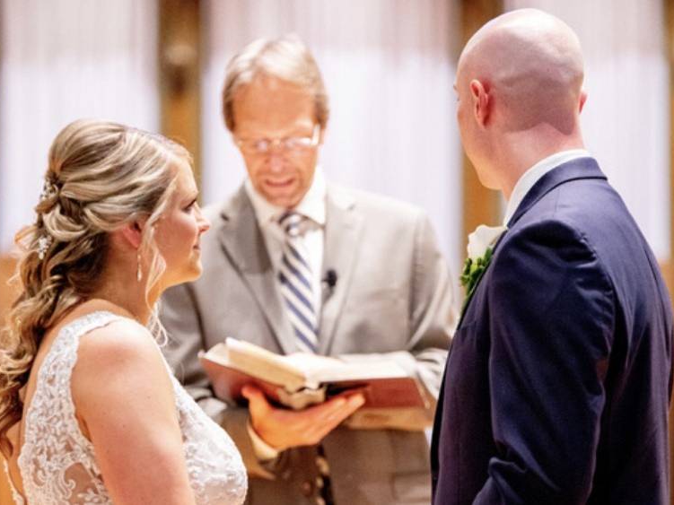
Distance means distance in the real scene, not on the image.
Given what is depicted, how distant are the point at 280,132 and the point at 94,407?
2.59 meters

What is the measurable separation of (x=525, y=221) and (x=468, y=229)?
20.6 feet

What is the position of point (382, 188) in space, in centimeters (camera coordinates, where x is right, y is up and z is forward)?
(22, 31, 964)

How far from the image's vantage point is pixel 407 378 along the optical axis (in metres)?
5.24

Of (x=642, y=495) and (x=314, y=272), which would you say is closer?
(x=642, y=495)

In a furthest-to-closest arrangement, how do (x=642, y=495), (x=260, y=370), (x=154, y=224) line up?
(x=260, y=370), (x=154, y=224), (x=642, y=495)

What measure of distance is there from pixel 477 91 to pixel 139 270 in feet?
2.76

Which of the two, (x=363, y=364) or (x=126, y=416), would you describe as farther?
(x=363, y=364)

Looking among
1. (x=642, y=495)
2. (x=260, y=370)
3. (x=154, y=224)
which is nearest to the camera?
(x=642, y=495)

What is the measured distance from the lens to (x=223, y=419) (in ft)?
18.1

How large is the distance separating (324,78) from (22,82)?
1459 millimetres

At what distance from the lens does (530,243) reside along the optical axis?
3.14 meters

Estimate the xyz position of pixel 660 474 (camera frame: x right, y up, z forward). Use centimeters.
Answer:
(55, -37, 332)

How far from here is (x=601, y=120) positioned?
970cm

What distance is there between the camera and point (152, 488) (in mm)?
3540

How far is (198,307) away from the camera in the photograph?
19.1 ft

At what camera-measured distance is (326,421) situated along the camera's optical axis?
538 cm

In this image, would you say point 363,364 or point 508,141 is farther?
point 363,364

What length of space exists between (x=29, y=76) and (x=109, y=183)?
5785 mm

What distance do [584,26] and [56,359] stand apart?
6.35 metres

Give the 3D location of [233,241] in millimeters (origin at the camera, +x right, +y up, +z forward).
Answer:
(-314, 33, 5975)

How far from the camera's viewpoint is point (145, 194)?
154 inches

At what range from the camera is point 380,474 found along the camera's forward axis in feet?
18.5
